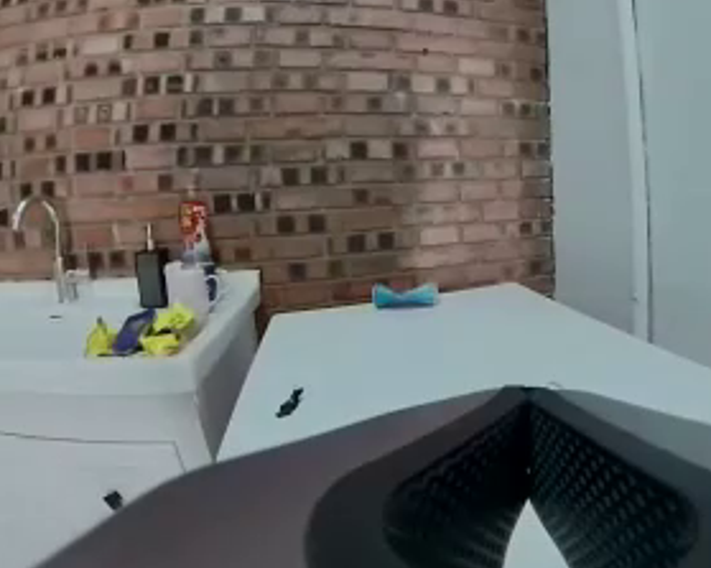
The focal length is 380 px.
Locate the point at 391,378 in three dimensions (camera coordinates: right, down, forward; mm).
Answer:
(46, 134, 567)

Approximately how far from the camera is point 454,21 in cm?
90.6

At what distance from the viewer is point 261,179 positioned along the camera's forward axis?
3.293ft

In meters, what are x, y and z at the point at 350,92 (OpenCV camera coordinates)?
(-0.039, -0.484, 0.955)

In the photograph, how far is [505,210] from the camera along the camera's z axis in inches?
40.63

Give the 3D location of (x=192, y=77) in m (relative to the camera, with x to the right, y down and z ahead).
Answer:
(-0.448, -0.488, 0.944)

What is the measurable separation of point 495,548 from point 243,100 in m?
1.061

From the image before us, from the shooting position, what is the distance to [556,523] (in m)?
0.087

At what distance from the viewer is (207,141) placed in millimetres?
981

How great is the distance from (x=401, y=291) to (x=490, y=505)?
991 millimetres

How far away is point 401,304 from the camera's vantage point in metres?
0.866

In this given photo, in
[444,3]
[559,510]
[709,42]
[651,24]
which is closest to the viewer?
[559,510]

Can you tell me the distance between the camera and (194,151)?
986 millimetres

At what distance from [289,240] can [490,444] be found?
0.982m

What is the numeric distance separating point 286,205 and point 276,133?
0.590 ft

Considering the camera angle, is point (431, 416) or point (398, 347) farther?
point (398, 347)

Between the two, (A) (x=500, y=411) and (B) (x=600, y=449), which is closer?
(B) (x=600, y=449)

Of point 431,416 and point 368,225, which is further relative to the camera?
point 368,225

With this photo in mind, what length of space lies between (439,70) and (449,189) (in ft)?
1.110

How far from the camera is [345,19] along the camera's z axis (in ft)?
2.984

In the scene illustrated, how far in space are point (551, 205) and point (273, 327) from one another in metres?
0.825

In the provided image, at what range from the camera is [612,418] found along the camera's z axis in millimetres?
77

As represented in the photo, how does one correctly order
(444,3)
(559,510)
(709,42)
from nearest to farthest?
1. (559,510)
2. (709,42)
3. (444,3)
